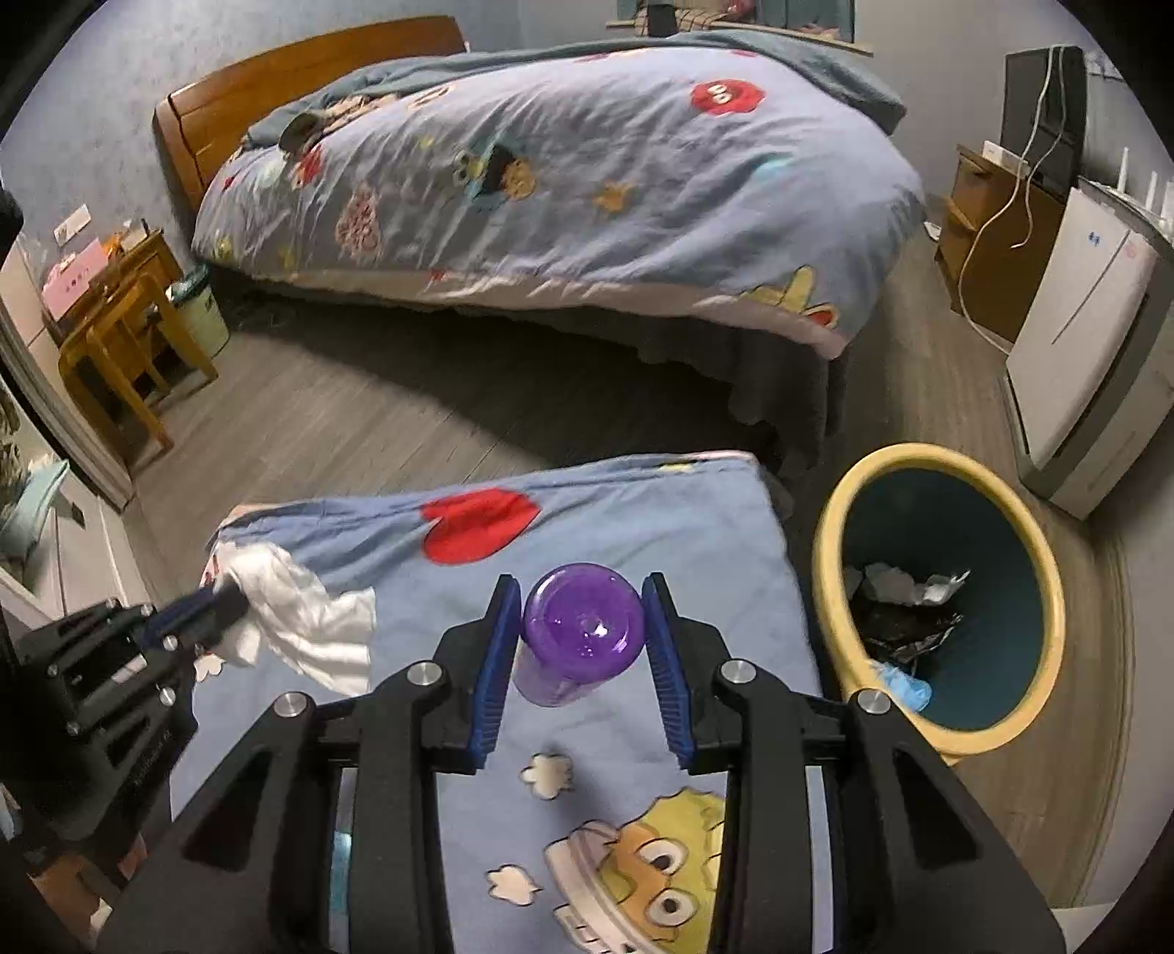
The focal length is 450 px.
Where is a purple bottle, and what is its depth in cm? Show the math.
Position in the image: (580, 632)
Edge pixels: (522, 627), (643, 648)
Span in the image = √((643 - 522)² + (648 - 627)²) = 123 px
Actual span ≈ 3.0 cm
Distance = focal length · actual span / span in the image = 450 · 3.0 / 123 = 11.0 cm
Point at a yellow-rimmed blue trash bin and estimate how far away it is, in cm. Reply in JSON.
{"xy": [830, 558], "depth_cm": 26.5}
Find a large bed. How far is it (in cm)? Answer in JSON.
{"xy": [588, 169], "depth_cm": 42.2}
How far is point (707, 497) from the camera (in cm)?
33.3
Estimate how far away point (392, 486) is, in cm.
67.7
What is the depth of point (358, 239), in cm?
67.1
